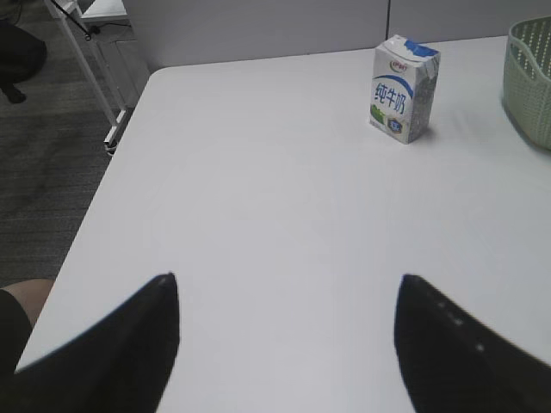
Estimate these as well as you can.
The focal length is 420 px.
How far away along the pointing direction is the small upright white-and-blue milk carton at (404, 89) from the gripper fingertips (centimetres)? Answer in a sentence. To be level with the small upright white-and-blue milk carton, the gripper must still advance 35.3 centimetres.
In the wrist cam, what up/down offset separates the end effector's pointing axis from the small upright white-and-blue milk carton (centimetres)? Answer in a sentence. Seen from the wrist camera, the small upright white-and-blue milk carton sits off the gripper axis vertically, at 1.4 centimetres up.
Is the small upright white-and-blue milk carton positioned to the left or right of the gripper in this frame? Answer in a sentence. The side of the gripper that the small upright white-and-blue milk carton is on is the right.
